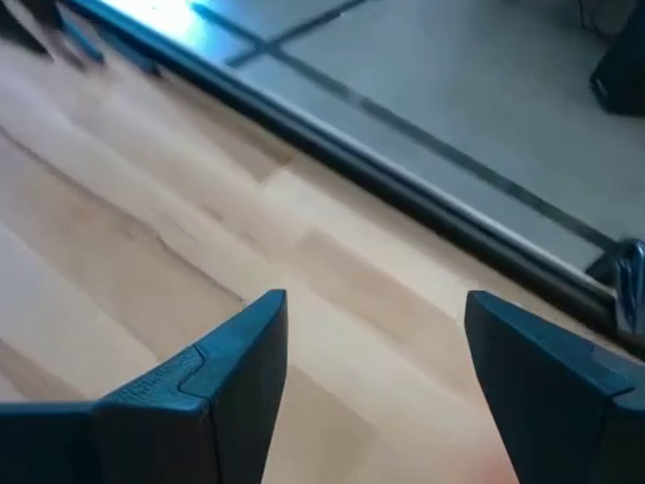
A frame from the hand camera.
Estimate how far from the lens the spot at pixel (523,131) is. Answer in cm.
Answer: 174.0 cm
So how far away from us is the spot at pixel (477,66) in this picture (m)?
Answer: 1.993 m
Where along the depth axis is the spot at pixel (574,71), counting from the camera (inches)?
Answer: 80.4 in
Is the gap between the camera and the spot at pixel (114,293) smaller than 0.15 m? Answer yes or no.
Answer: no
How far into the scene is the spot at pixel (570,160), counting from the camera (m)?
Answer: 1.657 m
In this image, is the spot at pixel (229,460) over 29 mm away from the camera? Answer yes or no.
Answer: yes
